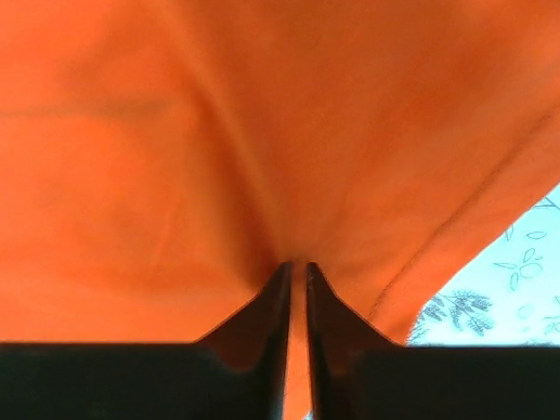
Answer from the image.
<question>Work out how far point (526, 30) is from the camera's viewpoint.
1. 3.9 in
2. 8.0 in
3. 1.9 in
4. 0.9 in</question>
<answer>1.</answer>
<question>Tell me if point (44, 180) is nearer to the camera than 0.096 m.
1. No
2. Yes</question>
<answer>1.</answer>
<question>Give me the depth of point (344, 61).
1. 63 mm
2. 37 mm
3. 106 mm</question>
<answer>3.</answer>
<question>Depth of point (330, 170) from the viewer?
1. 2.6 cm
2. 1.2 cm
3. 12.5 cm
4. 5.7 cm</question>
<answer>3.</answer>
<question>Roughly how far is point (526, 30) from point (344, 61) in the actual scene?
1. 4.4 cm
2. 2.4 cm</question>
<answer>1.</answer>
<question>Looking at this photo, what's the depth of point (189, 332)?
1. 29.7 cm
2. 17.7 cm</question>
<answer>2.</answer>
